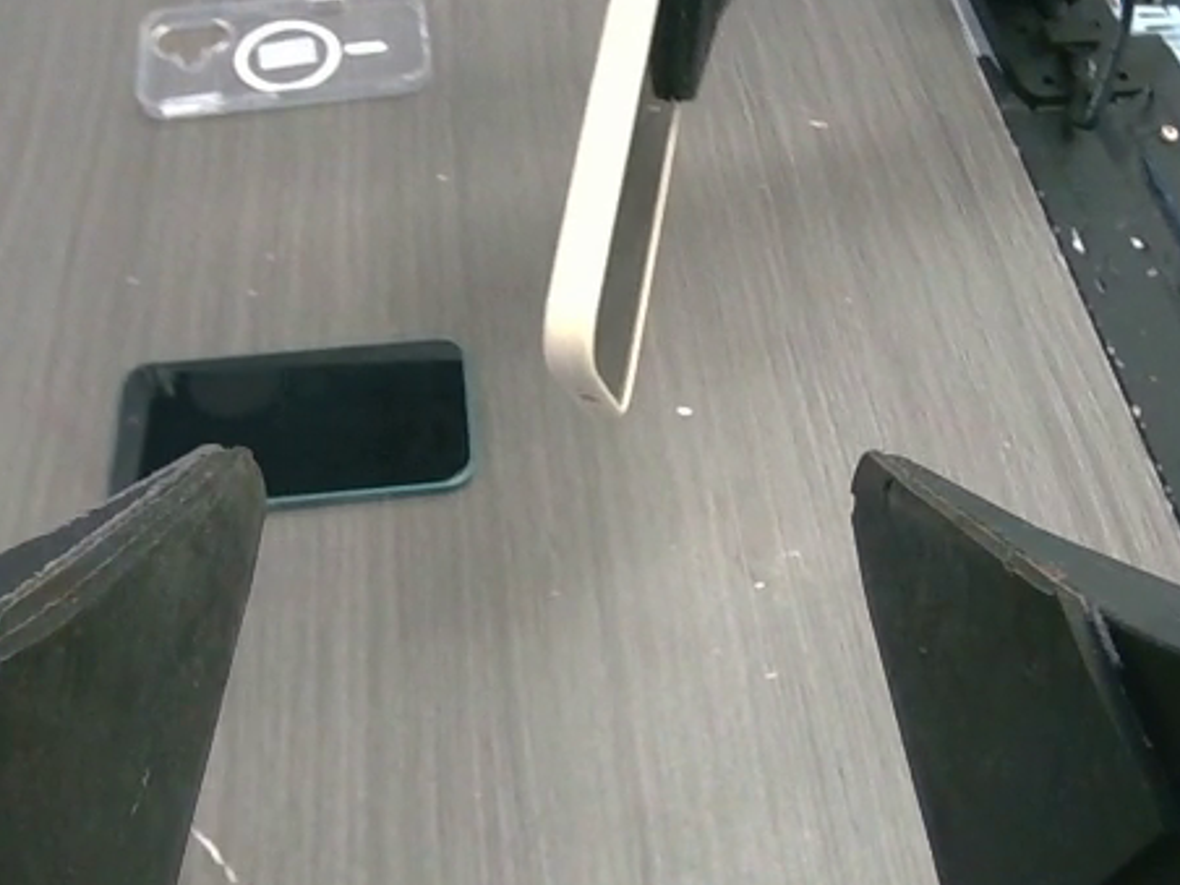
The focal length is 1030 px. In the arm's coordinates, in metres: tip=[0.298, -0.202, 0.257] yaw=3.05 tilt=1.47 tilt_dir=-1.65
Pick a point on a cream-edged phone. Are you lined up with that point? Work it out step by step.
Cream-edged phone: pixel (625, 142)
Where the gripper would land if lowered vertically: (589, 804)
Gap right in the image ≈ 0.014 m
Gap up in the image ≈ 0.104 m
Image right, in the arm's axes = (cos(yaw), sin(yaw)) = (cos(3.05), sin(3.05)) = (-0.996, 0.091)
Image up, in the arm's axes = (-sin(yaw), cos(yaw)) = (-0.091, -0.996)
Move = gap right · image right + gap up · image up = 0.014 · (-0.996, 0.091) + 0.104 · (-0.091, -0.996) = (-0.023, -0.102) m
Goal = tip + move = (0.298, -0.202) + (-0.023, -0.102) = (0.275, -0.304) m
Length of the move = √((-0.023)² + (-0.102)²) = 0.105 m
Lined up (within 0.02 m)? 0.105 ≥ 0.02, so no
